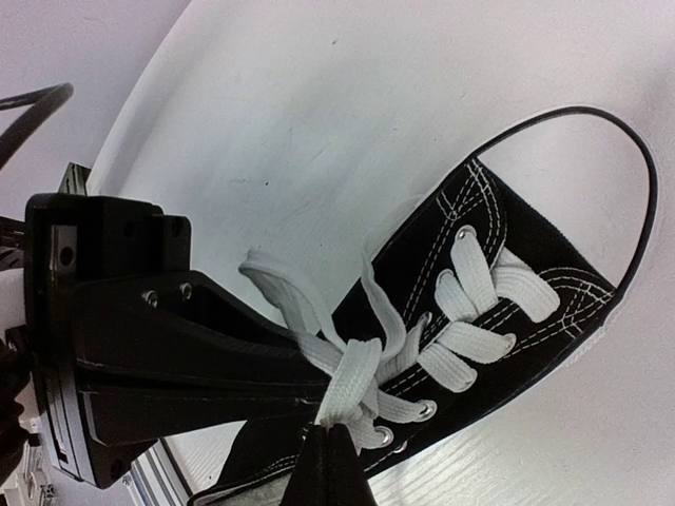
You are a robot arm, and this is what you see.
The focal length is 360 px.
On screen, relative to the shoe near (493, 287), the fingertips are lower.
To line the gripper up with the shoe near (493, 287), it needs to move 4.7 cm to the right.
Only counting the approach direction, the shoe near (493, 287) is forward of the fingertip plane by 2.6 cm.
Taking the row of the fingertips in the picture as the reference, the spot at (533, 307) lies above it.
